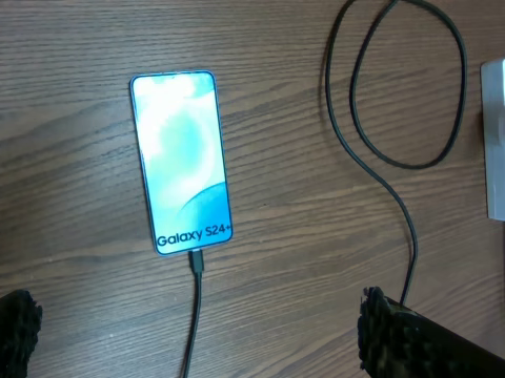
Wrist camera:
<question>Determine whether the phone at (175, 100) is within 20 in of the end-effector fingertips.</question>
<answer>Yes</answer>
